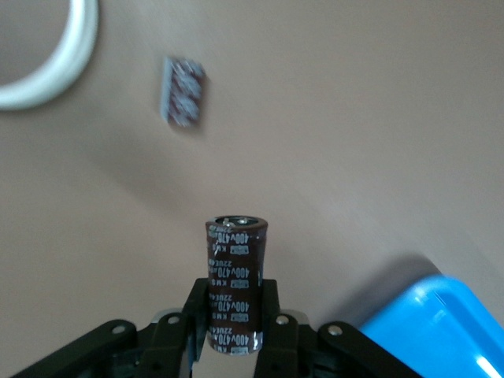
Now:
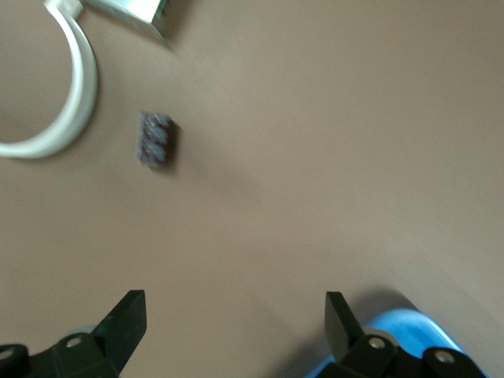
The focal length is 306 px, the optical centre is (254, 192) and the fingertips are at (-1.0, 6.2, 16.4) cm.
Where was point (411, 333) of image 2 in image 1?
[442, 297]
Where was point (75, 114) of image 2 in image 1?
[73, 55]
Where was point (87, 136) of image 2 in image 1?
[84, 84]
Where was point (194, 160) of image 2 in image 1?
[223, 116]
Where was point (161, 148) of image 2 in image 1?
[193, 103]
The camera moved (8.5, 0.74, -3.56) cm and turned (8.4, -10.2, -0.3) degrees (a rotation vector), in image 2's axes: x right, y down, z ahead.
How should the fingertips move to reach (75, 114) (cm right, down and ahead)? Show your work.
In image 1: (73, 55)
Lens distortion: small
Without the rotation = (73, 55) rotated by (-8.4, 10.2, 0.3) degrees = (147, 114)
Parallax in x = 147 − 75 = 72 px
Pixels from centre = 147 − 254 = -107 px
Depth = (focal length × move right − pixels from centre × move ahead) ÷ parallax = (306 × 8.5 − (-107) × (-3.56)) ÷ 72 = (2601 − 380.92) ÷ 72 = 2220.08 ÷ 72 = 30.8 cm
Right of the camera ≈ -18.2 cm
Down from the camera ≈ -7.9 cm
Offset = (right, down, depth) − fingertips = (-18.2, -7.9, 30.8) − (-1.0, 6.2, 16.4) = (-17.2, -14.1, 14.4) cm
Between the fingers? no
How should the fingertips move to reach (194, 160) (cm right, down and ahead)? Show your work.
In image 1: (223, 116)
Lens distortion: small
Without the rotation = (223, 116) rotated by (-8.4, 10.2, 0.3) degrees = (278, 162)
Parallax in x = 278 − 194 = 84 px
Pixels from centre = 278 − 254 = 24 px
Depth = (focal length × move right − pixels from centre × move ahead) ÷ parallax = (306 × 8.5 − 24 × (-3.56)) ÷ 84 = (2601 − (-85.44)) ÷ 84 = 2686.44 ÷ 84 = 32.0 cm
Right of the camera = (x − centre x) × depth ÷ focal length = (194 − 254) × 32.0 ÷ 306 = -6.3 cm
Down from the camera = (y − centre y) × depth ÷ focal length = (160 − 192) × 32.0 ÷ 306 = -3.3 cm
Offset = (right, down, depth) − fingertips = (-6.3, -3.3, 32.0) − (-1.0, 6.2, 16.4) = (-5.3, -9.5, 15.6) cm
Between the fingers? no
